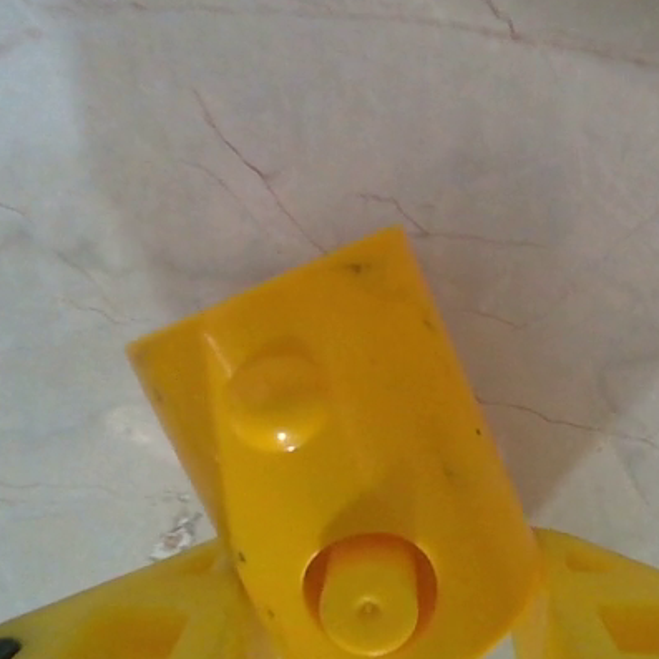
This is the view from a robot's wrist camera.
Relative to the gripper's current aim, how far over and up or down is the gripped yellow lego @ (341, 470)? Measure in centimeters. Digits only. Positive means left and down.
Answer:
(0.6, -2.8)
